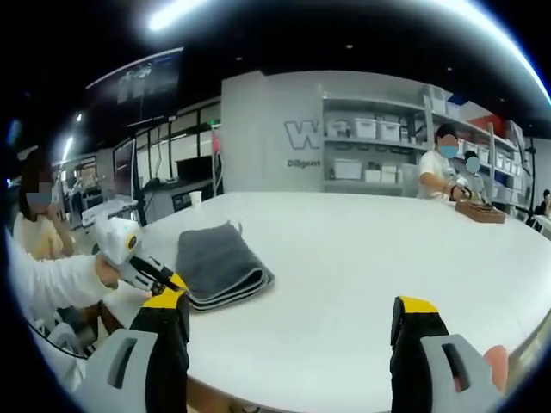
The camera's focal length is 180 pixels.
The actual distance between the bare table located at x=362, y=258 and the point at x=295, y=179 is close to 2.6 m.
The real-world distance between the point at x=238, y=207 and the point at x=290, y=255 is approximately 0.5 m.
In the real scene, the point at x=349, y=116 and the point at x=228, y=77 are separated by 2.3 m, point to point.
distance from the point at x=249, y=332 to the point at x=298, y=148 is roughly 2.8 m
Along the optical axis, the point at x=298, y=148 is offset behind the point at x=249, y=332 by 2.5 m.
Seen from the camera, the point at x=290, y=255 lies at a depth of 0.4 m.
